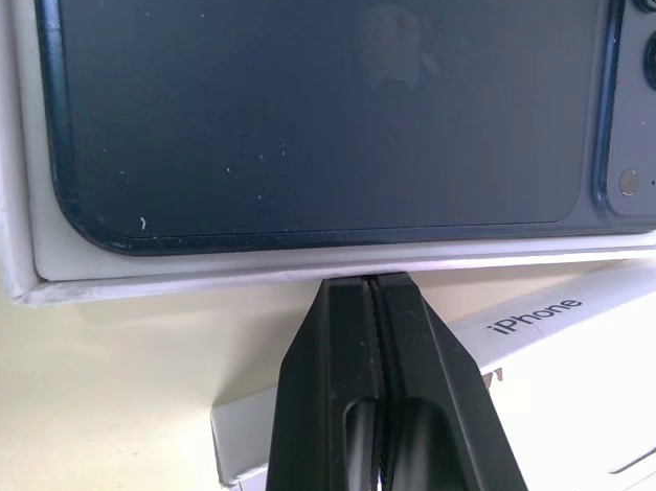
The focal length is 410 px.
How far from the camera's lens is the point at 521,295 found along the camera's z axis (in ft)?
0.42

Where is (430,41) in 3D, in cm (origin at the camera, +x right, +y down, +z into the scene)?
(2.1, -4.3, 8.6)

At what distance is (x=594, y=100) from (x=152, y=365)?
13.0 cm

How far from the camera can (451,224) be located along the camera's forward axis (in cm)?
9.4

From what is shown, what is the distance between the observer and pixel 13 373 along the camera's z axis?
0.294 ft

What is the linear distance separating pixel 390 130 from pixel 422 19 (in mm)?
24

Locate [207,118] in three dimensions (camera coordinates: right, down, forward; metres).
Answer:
(-0.021, -0.023, 0.073)

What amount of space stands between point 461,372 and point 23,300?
0.245 ft

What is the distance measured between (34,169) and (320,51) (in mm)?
55

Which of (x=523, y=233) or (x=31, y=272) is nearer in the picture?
(x=31, y=272)

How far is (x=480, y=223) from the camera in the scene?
0.319 ft

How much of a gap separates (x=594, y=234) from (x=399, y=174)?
2.67 inches

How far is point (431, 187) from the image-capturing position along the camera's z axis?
9.1cm

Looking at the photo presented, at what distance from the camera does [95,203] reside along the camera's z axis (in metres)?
0.07

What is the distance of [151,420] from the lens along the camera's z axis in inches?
4.07

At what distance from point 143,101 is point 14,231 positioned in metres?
0.03

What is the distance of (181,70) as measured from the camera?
2.79 inches

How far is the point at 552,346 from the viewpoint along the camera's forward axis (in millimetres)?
106

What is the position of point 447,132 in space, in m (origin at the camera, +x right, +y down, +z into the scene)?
(0.026, -0.025, 0.090)

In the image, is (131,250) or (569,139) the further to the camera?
(569,139)

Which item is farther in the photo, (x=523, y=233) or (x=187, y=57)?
(x=523, y=233)
